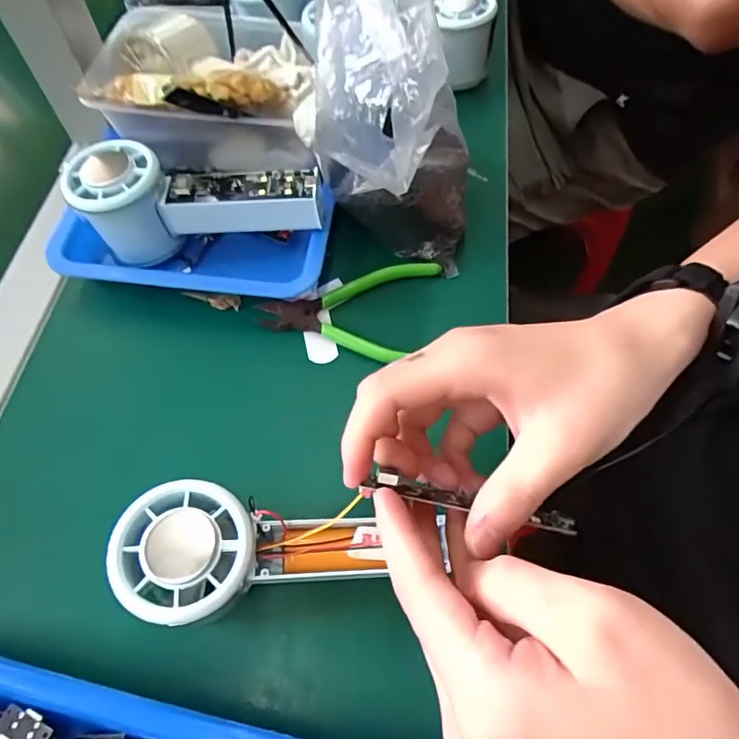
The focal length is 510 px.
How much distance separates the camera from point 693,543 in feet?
0.92

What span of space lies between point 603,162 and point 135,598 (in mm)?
687

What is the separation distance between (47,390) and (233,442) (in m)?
0.12

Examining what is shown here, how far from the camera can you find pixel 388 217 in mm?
333

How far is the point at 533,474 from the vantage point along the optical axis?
0.637 ft

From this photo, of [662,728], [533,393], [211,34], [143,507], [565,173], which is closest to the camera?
[662,728]

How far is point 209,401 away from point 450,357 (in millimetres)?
195

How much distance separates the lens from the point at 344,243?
378mm

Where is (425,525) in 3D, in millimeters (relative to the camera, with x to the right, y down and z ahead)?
(23, 66, 217)

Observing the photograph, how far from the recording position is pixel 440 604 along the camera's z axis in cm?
16.6

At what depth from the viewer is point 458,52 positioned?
1.329 feet

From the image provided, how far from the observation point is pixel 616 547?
0.29 meters

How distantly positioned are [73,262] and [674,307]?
0.34 m

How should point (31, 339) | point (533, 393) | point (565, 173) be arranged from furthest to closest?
point (565, 173) > point (31, 339) > point (533, 393)

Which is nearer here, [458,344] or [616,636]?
[616,636]

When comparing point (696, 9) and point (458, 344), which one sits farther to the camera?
point (696, 9)

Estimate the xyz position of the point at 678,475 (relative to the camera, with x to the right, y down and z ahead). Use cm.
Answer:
(17.4, 6.0, 29.0)

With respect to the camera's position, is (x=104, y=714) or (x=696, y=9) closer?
(x=104, y=714)

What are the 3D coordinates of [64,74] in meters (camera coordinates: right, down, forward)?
(-0.210, -0.203, 0.355)

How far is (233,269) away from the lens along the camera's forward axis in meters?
0.35

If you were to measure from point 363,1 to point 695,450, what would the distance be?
0.941ft

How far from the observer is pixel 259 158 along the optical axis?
36.2cm

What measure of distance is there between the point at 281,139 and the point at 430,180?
0.11 metres
